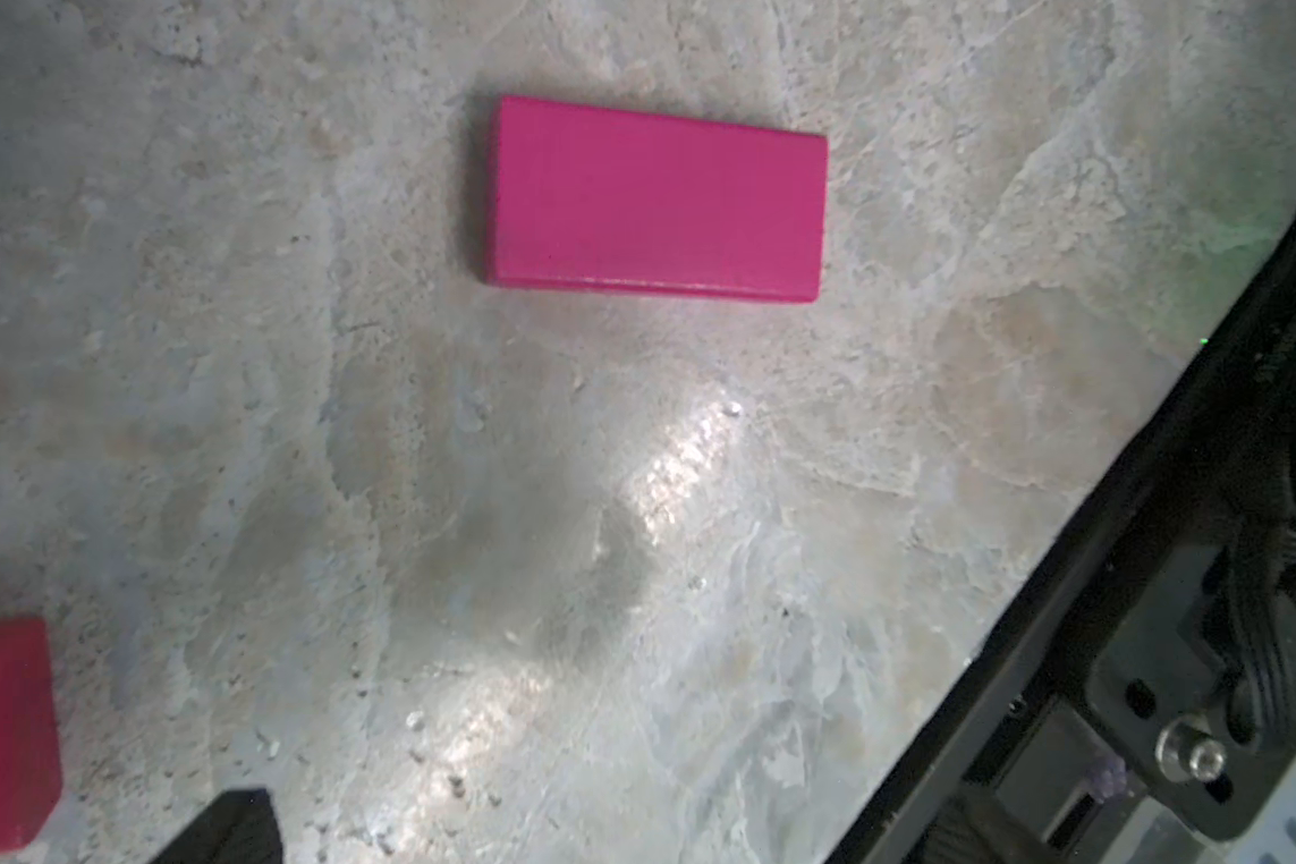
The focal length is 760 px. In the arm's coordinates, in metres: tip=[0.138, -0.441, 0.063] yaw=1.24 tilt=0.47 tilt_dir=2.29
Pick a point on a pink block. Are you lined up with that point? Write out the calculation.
Pink block: pixel (637, 201)
Going straight down, the gripper lands at: (529, 651)
Error right in the image ≈ 0.017 m
Error up in the image ≈ 0.079 m
Image right, in the arm's axes = (cos(yaw), sin(yaw)) = (cos(1.24), sin(1.24)) = (0.325, 0.946)
Image up, in the arm's axes = (-sin(yaw), cos(yaw)) = (-0.946, 0.325)
Move = error right × image right + error up × image up = 0.017 × (0.325, 0.946) + 0.079 × (-0.946, 0.325) = (-0.069, 0.042) m
Goal = tip + move = (0.138, -0.441) + (-0.069, 0.042) = (0.069, -0.399) m
Distance to move = √((-0.069)² + 0.042²) = 0.081 m
Lined up (within 0.02 m)? 0.081 ≥ 0.02, so no
